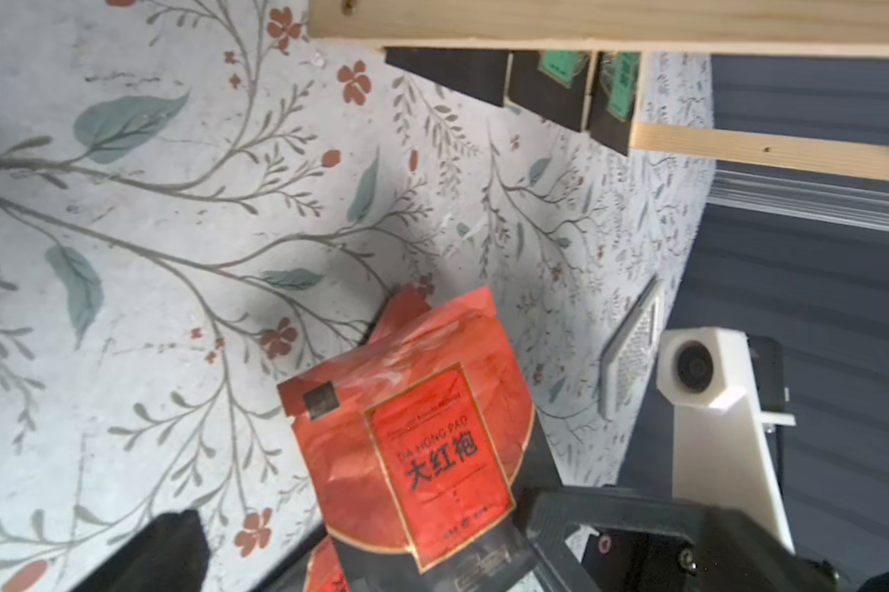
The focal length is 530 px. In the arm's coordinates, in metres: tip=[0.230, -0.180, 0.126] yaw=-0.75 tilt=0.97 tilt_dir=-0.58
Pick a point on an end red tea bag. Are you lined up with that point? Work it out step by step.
End red tea bag: at (417, 429)
Spot straight below the gripper: (136, 347)
Error right in the picture: about 0.056 m
Error up in the picture: about -0.037 m
Picture right, in the arm's axes = (cos(yaw), sin(yaw)) = (cos(-0.75), sin(-0.75)) = (0.732, -0.682)
Picture up, in the arm's axes = (-sin(yaw), cos(yaw)) = (0.682, 0.732)
Move = error right * picture right + error up * picture up = 0.056 * (0.732, -0.682) + (-0.037) * (0.682, 0.732) = (0.016, -0.065) m
Goal = tip + move = (0.230, -0.180) + (0.016, -0.065) = (0.246, -0.245) m
Distance to move = sqrt(0.016^2 + (-0.065)^2) = 0.067 m
Lined up (within 0.02 m)? 0.067 >= 0.02, so no
